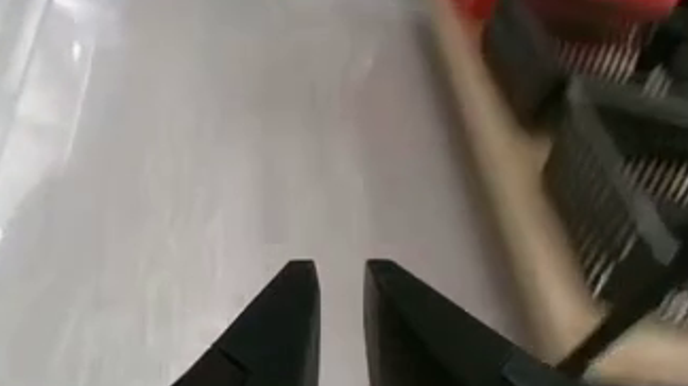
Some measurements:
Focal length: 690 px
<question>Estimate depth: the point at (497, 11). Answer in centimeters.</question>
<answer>42.5</answer>
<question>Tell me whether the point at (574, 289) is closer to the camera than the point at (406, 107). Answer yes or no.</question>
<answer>yes</answer>
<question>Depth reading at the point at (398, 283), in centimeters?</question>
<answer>9.7</answer>
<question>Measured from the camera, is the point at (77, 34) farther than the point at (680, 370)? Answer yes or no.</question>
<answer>yes</answer>
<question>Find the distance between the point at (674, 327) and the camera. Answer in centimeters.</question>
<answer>32.8</answer>
